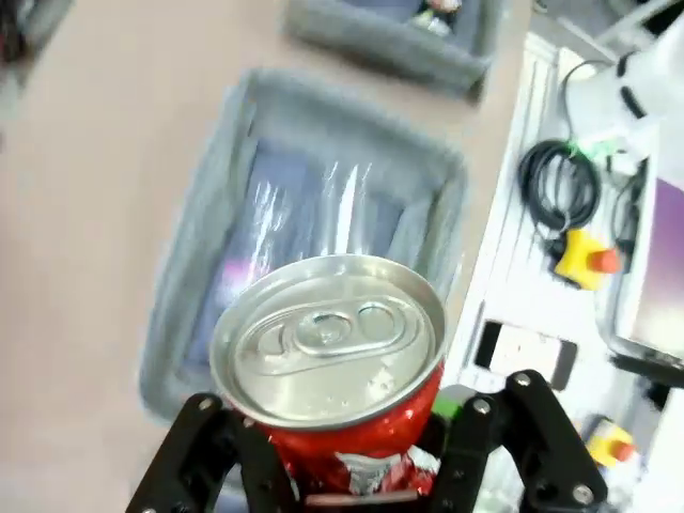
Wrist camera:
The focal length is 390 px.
Prompt: depth from camera for the spot at pixel 133,328
Measure in m.
Response: 0.362 metres

Prompt: The spot at pixel 183,348 further away than the spot at pixel 535,359?
Response: nope

Prompt: Tell me if the spot at pixel 27,337 is nearer to the camera than 0.6 metres.
Response: yep

Prompt: So how far is the spot at pixel 190,110 from the spot at pixel 512,145 in m?
Response: 0.492 metres

Prompt: Who's closer to the camera, the spot at pixel 512,145 or the spot at pixel 398,135?
Response: the spot at pixel 398,135

Prompt: Depth reading at the spot at pixel 190,110 in m?
Response: 0.369 metres

